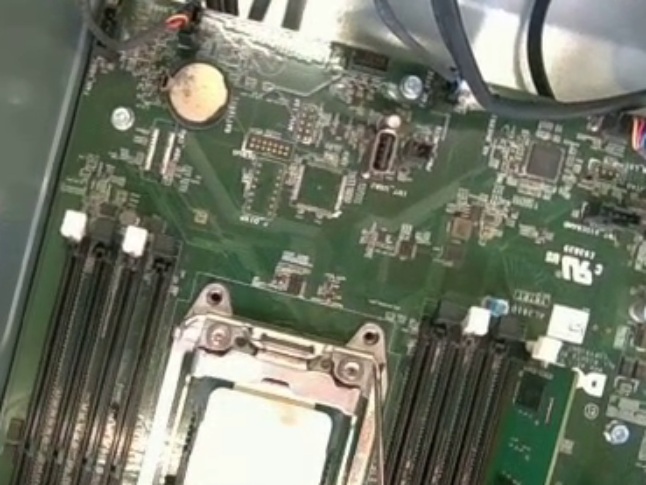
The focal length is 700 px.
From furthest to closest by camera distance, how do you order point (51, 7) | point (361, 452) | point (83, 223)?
point (361, 452) > point (83, 223) > point (51, 7)

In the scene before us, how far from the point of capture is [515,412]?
0.236m

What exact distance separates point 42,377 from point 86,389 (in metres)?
0.015

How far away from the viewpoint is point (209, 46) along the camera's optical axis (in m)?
0.240

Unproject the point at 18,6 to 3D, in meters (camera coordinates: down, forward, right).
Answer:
(-0.061, 0.172, -0.078)

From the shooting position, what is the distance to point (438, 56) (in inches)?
10.25

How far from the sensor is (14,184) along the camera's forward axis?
0.658 feet

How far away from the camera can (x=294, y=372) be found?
9.17 inches

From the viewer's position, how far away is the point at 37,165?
21.6 cm

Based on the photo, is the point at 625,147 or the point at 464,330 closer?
the point at 464,330

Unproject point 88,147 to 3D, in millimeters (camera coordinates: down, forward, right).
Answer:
(-33, 235, -81)

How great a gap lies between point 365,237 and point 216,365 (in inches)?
2.66

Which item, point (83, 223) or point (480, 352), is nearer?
point (83, 223)

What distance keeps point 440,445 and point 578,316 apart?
0.218 ft

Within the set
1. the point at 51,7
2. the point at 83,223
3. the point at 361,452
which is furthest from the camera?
the point at 361,452

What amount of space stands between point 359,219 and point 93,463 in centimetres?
12.4

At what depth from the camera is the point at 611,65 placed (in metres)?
0.271

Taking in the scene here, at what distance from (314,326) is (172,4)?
122 millimetres

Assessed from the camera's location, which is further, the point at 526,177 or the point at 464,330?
the point at 526,177

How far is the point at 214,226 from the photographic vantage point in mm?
239

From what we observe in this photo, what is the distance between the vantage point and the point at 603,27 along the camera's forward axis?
27.1 centimetres

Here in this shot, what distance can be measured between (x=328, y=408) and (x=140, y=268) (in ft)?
0.261

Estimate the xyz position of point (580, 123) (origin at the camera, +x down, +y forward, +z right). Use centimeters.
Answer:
(-4.1, 25.5, 8.9)
